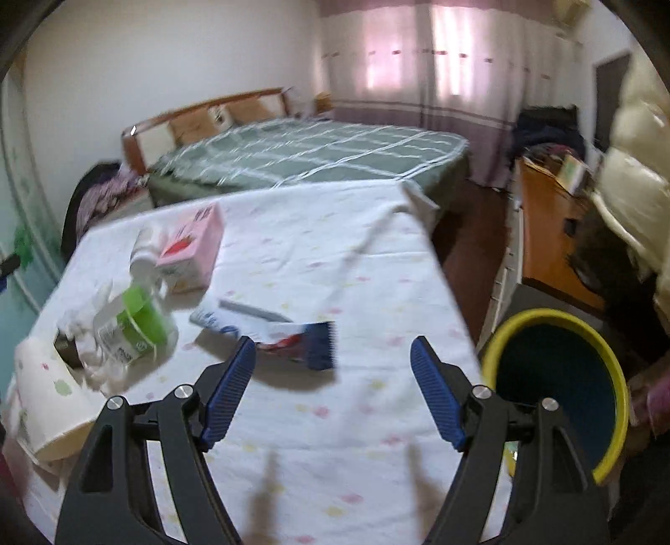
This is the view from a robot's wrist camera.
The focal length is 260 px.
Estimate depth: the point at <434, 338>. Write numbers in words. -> one hundred eighty-three millimetres
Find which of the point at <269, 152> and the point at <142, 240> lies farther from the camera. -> the point at <269, 152>
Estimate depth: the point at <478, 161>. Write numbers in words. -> two thousand one hundred ninety-two millimetres
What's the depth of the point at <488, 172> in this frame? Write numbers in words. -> two thousand one hundred seventy-five millimetres
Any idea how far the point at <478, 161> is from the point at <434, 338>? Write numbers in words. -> two thousand seven hundred seventy millimetres
